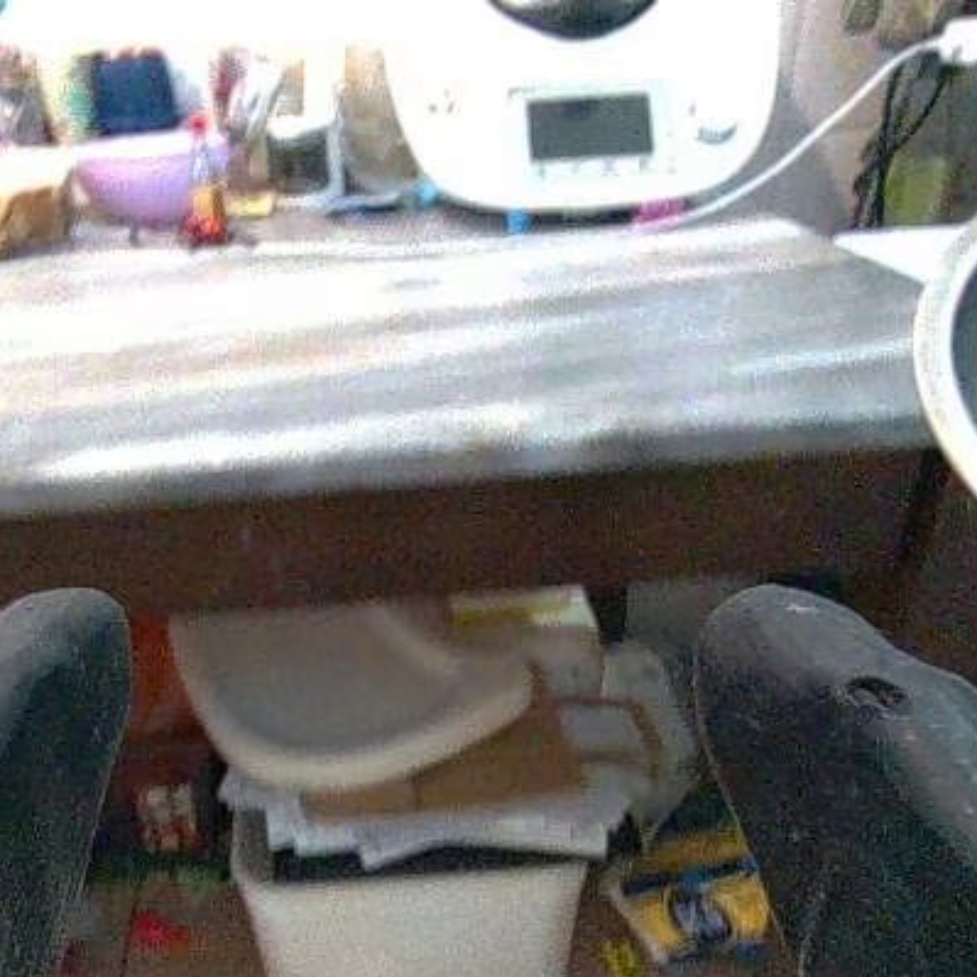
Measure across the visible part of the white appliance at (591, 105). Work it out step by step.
Actual size ≈ 26.9 cm
Opposite edges: (395, 105), (772, 105)
Size in the image = 772 - 395 = 377 px
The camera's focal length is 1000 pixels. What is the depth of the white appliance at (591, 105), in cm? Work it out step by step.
Depth = focal length * actual size / size in the image = 1000 * 26.9 / 377 = 71.4 cm
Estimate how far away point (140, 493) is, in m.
0.392
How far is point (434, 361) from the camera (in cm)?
47.4
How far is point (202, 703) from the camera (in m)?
0.922
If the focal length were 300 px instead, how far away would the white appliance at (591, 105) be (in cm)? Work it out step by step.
Depth = focal length * actual size / size in the image = 300 * 26.9 / 377 = 21.4 cm
